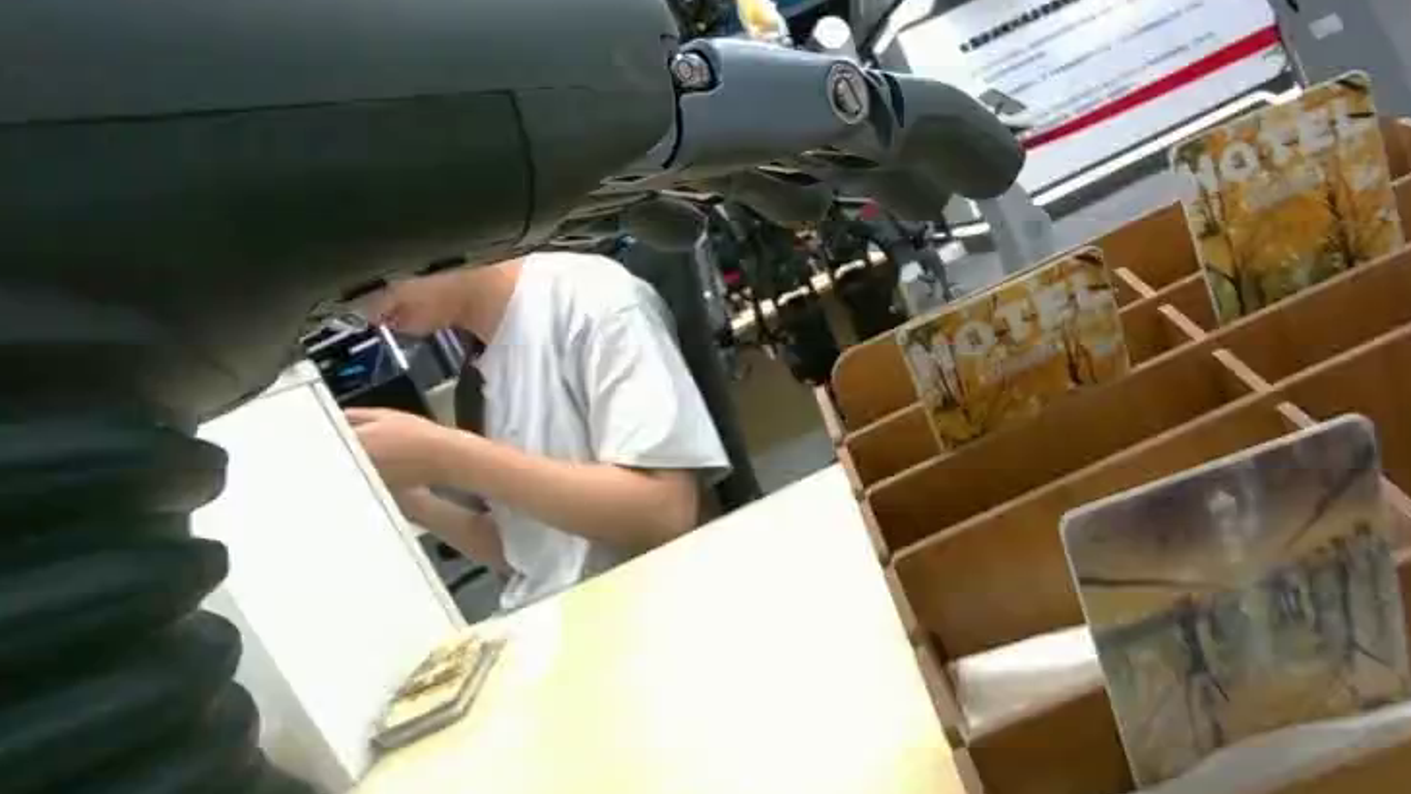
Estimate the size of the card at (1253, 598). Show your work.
Actual size ≈ 5.0 cm
Opposite edges: (1097, 652), (1389, 552)
Size in the image = √((1389 - 1097)² + (652 - 552)²) = 309 px
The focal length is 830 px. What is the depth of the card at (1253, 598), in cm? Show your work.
Depth = focal length · actual size / size in the image = 830 · 5.0 / 309 = 13.4 cm
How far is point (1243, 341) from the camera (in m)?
0.199
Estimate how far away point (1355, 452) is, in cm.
12.8
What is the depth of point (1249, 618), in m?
0.136
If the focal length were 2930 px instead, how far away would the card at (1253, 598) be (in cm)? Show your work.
Depth = focal length · actual size / size in the image = 2930 · 5.0 / 309 = 47.4 cm
